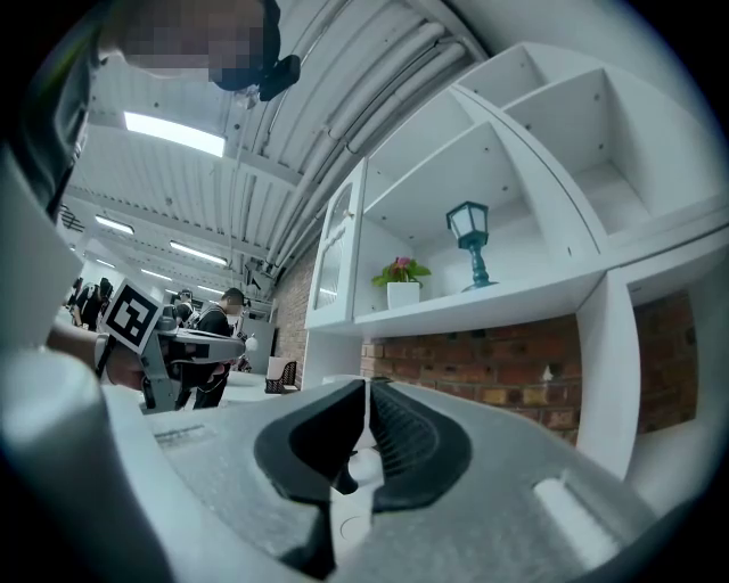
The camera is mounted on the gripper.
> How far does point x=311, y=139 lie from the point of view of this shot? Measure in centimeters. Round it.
Roughly 127 cm.
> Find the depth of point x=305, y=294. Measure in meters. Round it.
The depth is 1.78 m.
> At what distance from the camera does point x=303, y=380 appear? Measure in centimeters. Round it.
I'd say 53 cm.
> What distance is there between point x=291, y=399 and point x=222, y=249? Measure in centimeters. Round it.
About 430 cm, straight-line.
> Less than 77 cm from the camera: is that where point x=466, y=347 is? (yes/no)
Yes.
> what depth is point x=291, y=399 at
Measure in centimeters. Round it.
About 8 cm.
